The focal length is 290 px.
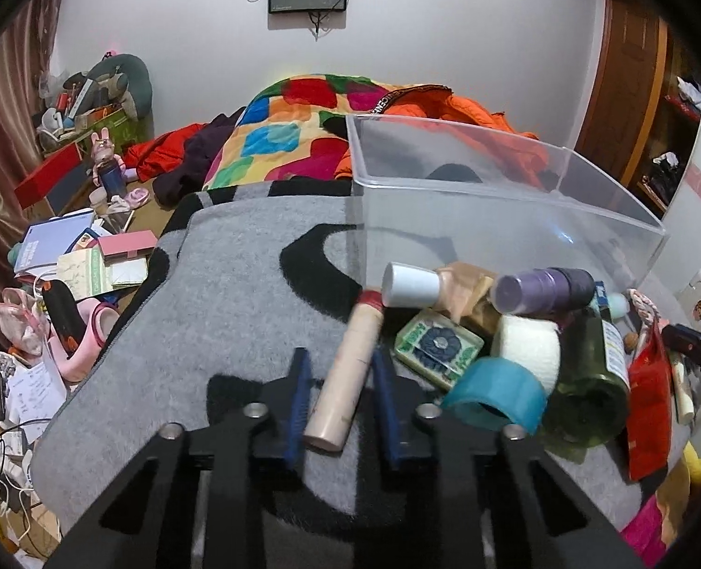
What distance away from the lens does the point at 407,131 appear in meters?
0.227

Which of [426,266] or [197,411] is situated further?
[426,266]

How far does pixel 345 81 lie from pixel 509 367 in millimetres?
891

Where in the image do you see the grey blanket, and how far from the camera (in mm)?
(232, 310), 147 mm

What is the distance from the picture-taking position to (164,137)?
835mm

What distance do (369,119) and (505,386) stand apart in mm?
229

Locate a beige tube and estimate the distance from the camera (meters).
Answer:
(346,375), 0.105 meters

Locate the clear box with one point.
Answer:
[506, 203]

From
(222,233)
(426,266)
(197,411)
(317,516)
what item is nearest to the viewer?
(317,516)

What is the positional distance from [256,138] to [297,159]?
0.171 metres

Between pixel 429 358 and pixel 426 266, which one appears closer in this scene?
pixel 429 358

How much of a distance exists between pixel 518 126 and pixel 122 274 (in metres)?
2.334

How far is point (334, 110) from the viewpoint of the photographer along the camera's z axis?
0.655 m

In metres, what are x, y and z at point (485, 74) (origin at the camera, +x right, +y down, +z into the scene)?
(0.866, -1.328, 1.294)

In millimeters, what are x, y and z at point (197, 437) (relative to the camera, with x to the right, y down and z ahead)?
(-42, 43, 62)

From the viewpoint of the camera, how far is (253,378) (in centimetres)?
11.9

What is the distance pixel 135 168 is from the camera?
2.573 feet

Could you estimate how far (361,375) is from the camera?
0.354 feet

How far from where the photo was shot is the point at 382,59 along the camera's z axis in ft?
4.068

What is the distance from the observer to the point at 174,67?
1.028 metres
